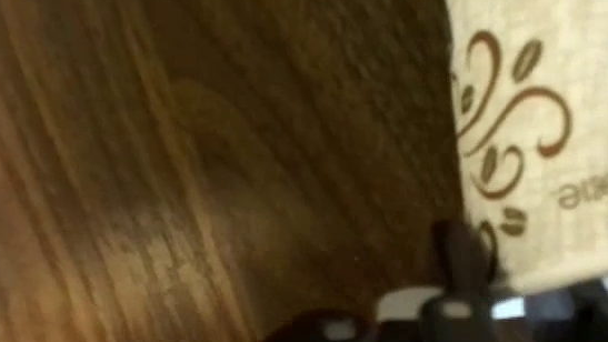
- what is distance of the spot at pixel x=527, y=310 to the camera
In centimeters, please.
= 15
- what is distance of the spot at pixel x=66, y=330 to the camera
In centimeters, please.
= 21
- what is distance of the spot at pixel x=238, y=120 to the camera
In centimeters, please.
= 21
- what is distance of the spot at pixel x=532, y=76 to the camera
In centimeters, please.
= 15
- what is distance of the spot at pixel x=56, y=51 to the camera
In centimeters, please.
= 21
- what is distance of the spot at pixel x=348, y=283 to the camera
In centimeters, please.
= 21
